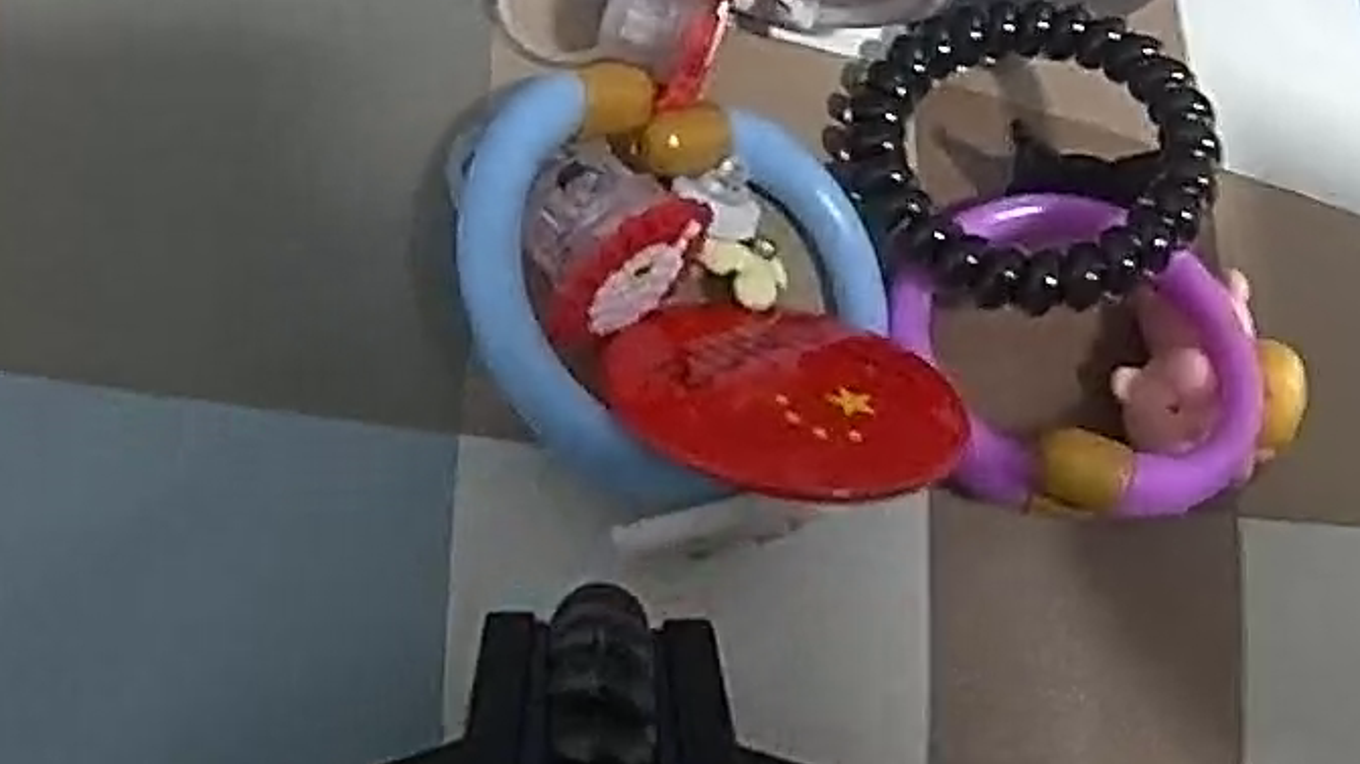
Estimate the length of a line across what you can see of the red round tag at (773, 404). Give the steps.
Physical span ~ 3.9 cm
Edge pixels: (605, 389), (965, 421)
Apparent span = sqrt((965 - 605)**2 + (421 - 389)**2) = 361 px
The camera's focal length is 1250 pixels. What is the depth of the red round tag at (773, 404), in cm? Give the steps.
Depth = focal length * physical span / apparent span = 1250 * 3.9 / 361 = 13.5 cm
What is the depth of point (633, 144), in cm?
14.8
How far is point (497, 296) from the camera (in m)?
0.130
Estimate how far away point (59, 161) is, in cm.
13.2
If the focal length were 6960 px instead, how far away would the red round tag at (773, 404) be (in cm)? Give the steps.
Depth = focal length * physical span / apparent span = 6960 * 3.9 / 361 = 75.2 cm
